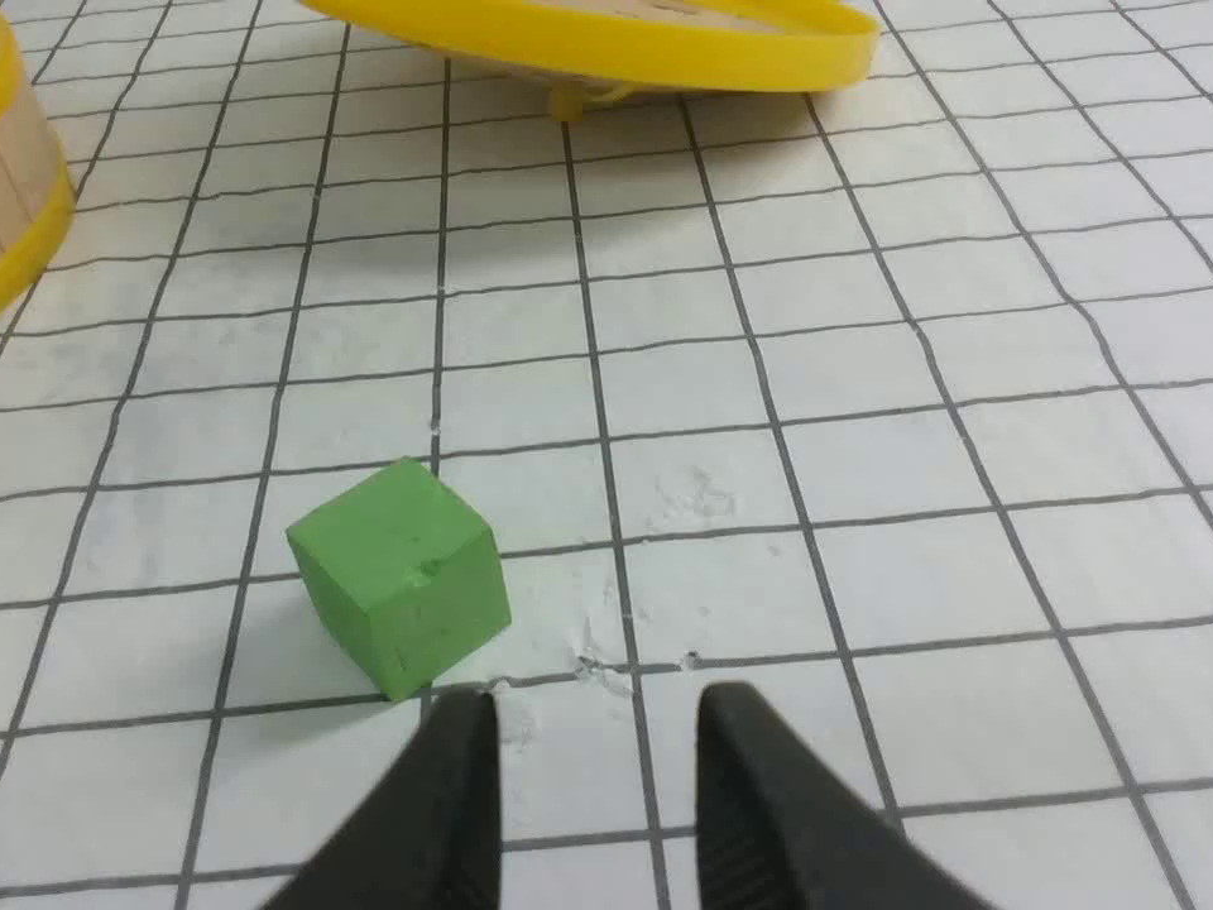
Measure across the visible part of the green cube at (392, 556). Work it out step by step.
Real size ≈ 4.7 cm
Endpoints: (344, 491), (466, 656)
Size in pixels = √((466 − 344)² + (656 − 491)²) = 205 px
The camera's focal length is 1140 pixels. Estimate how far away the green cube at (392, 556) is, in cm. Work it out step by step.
Distance from the camera = focal length × real size / size in pixels = 1140 × 4.7 / 205 = 26.1 cm
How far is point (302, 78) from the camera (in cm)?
50.0
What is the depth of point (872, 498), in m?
0.293
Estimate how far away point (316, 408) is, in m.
0.339
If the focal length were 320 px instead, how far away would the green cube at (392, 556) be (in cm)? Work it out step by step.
Distance from the camera = focal length × real size / size in pixels = 320 × 4.7 / 205 = 7.3 cm
